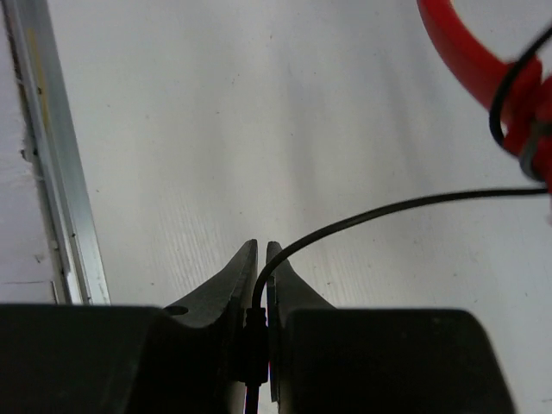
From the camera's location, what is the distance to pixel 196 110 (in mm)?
314

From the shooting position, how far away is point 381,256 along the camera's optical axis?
1.011 feet

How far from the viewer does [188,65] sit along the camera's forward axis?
31.7 cm

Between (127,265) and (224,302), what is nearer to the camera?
(224,302)

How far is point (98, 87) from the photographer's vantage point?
0.315m

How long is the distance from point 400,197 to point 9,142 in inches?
14.43

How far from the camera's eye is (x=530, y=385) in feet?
0.994

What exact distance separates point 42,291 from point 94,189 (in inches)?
4.08

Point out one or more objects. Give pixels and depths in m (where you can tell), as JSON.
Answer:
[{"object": "aluminium rail", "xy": [52, 172], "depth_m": 0.312}, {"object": "thin black cable", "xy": [388, 210]}, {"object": "red band", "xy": [461, 52]}]

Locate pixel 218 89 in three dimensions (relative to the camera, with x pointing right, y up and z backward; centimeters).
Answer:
(-5.4, 11.5, -31.6)

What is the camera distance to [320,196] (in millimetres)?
311

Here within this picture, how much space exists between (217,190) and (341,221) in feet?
0.378

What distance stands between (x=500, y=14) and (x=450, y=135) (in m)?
0.129

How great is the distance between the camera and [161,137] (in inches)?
12.31

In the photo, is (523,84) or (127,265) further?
(127,265)

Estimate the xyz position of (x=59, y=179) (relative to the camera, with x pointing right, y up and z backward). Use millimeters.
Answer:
(-202, 30, -312)

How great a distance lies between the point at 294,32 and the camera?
0.319 m
